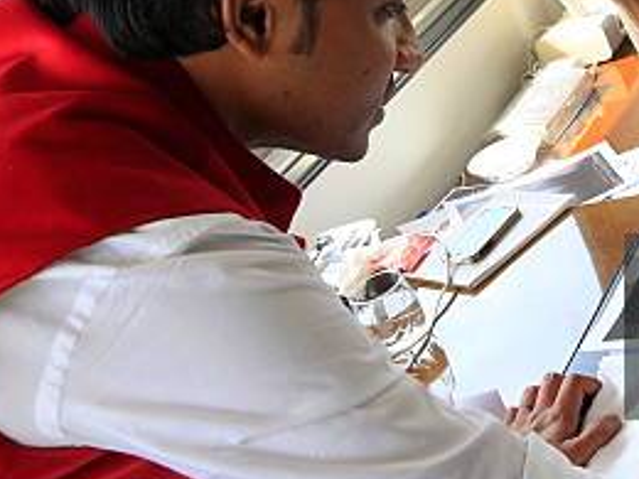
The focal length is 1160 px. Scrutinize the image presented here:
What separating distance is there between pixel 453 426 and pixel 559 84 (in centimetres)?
178

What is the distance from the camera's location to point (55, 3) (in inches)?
35.5

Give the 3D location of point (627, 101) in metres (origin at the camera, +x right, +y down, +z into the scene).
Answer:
(0.61, -0.27, 2.22)

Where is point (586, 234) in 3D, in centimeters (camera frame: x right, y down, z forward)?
(34, -1, 145)

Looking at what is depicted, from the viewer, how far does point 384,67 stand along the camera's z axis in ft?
2.82

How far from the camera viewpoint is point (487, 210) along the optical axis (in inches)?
67.5

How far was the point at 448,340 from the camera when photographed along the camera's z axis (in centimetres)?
143

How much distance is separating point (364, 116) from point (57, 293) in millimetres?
285

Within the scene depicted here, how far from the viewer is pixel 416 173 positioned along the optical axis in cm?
235

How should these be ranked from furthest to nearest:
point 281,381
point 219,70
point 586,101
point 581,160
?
point 586,101, point 581,160, point 219,70, point 281,381

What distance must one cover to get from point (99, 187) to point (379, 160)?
1561mm

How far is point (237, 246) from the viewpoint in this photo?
0.73 meters

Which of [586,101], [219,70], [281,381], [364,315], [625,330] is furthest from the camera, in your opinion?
[586,101]

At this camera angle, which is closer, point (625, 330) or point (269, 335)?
point (269, 335)

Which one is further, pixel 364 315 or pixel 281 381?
pixel 364 315

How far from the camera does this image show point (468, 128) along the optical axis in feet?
8.20

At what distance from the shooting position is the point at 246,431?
2.26 feet

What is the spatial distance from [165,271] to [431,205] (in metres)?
1.74

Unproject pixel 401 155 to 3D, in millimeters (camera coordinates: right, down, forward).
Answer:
(164, -167, 2311)

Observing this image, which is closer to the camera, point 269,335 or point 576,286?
point 269,335

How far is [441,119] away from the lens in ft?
7.93

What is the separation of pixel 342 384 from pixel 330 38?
27 cm

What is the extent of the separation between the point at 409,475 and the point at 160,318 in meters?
0.17
